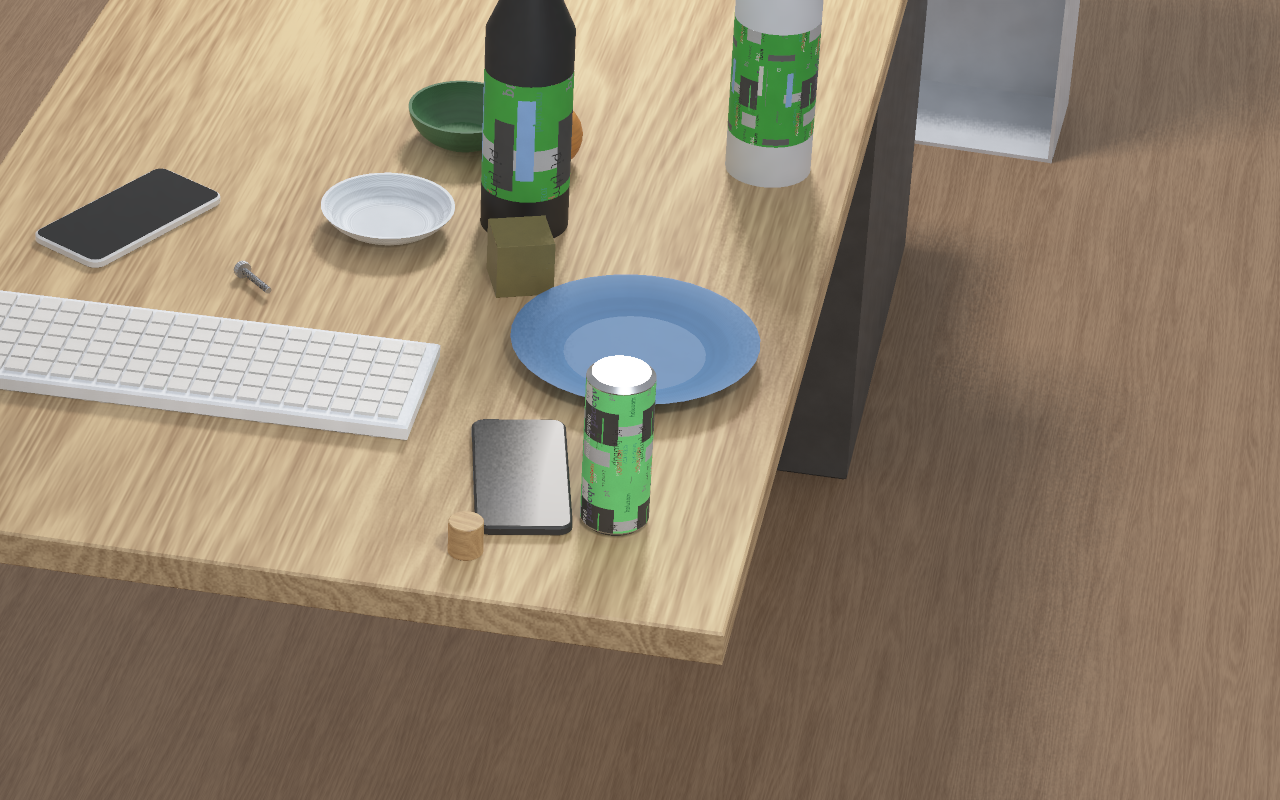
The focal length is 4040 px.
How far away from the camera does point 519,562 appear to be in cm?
304.4

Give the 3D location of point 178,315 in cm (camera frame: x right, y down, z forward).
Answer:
(-37.6, -6.9, 329.3)

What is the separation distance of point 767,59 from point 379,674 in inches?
38.37

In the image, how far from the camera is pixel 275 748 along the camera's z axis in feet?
13.320

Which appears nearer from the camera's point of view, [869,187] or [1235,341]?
[869,187]

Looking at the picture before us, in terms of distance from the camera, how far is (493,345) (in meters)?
3.308

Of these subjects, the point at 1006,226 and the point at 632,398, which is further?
the point at 1006,226

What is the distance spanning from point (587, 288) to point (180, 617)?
1.037 m

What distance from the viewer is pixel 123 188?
11.430ft

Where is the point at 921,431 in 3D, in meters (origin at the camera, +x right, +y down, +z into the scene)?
(0.322, 0.036, 4.618)

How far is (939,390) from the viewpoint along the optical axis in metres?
4.695

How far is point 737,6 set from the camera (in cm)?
349.0

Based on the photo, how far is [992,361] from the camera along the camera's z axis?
15.603 ft

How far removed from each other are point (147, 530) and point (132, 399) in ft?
0.574

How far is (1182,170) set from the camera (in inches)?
203.75

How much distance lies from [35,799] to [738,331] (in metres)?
1.044
